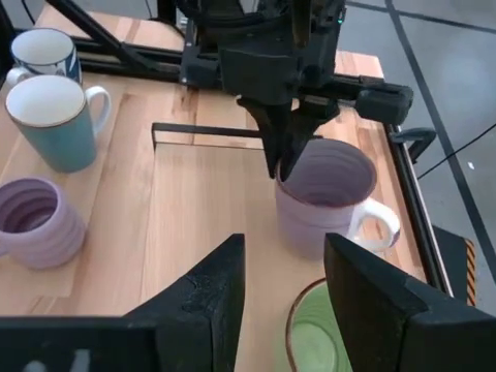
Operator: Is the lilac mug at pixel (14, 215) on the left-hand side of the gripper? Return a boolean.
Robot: true
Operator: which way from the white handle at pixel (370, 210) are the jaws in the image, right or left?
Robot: left
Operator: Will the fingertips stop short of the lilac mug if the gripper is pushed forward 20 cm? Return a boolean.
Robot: true
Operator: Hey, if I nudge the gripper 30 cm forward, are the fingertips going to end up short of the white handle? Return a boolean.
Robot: false
